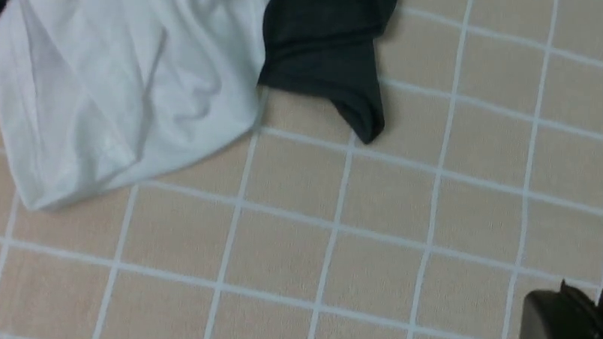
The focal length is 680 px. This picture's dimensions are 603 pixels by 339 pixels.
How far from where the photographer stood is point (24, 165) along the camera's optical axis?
29.8 centimetres

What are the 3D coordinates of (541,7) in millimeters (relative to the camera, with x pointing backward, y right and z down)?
(-375, 134, -90)

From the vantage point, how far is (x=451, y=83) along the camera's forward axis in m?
0.36

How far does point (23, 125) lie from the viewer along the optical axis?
0.29 meters

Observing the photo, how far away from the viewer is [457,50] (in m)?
0.36

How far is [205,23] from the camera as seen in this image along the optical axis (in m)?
0.30

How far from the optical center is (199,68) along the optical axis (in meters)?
0.30

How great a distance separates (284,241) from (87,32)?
0.421 feet

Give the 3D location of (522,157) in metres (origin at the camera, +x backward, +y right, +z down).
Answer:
(-0.358, 0.118, -0.007)

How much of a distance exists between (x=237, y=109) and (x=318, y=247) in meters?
0.08

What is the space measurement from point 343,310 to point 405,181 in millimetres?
72

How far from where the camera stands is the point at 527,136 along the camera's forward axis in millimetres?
361

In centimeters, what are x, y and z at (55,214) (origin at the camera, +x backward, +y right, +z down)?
(-30.7, -10.9, 2.0)

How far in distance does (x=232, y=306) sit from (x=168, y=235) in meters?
0.04

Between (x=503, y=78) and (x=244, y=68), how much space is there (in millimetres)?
146

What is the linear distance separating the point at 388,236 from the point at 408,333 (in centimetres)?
4.8

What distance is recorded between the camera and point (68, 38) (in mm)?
289

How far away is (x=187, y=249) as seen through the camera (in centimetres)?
31.6
